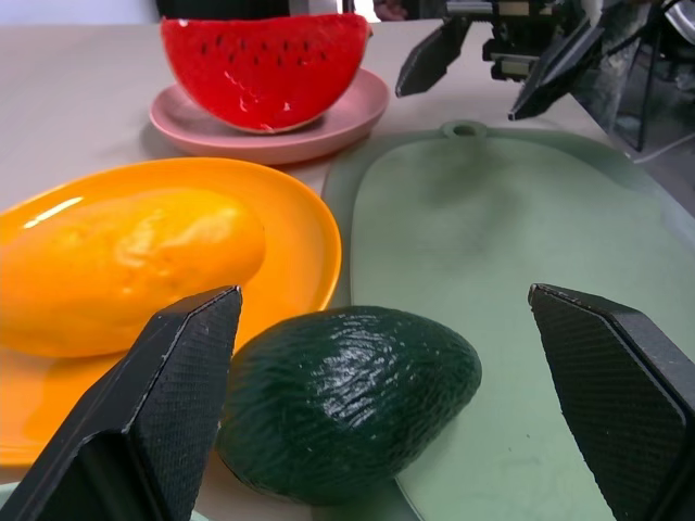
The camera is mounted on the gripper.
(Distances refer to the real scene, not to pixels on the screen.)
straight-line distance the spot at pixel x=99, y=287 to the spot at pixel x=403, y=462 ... 12.8 cm
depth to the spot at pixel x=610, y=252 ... 22.6 cm
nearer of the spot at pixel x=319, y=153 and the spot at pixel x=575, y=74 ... The spot at pixel x=575, y=74
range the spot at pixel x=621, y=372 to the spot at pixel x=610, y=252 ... 18.4 cm
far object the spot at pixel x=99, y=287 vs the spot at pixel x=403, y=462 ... The spot at pixel x=99, y=287
